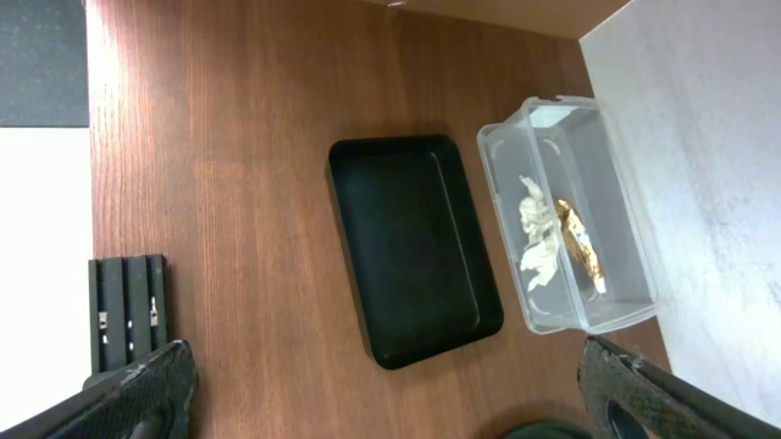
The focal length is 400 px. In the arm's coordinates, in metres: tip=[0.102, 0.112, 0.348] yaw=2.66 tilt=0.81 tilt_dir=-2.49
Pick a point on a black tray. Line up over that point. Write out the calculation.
Black tray: pixel (427, 298)
Going straight down, the gripper lands at: (250, 330)
Error right in the image ≈ 0.211 m
Error up in the image ≈ 0.040 m
Image right, in the arm's axes = (cos(yaw), sin(yaw)) = (cos(2.66), sin(2.66)) = (-0.886, 0.463)
Image up, in the arm's axes = (-sin(yaw), cos(yaw)) = (-0.463, -0.886)
Move = error right × image right + error up × image up = 0.211 × (-0.886, 0.463) + 0.040 × (-0.463, -0.886) = (-0.205, 0.062) m
Target = tip + move = (0.102, 0.112) + (-0.205, 0.062) = (-0.103, 0.174) m
Length of the move = √((-0.205)² + 0.062²) = 0.214 m
Lined up to begin with (within 0.02 m)? 0.214 ≥ 0.02, so no
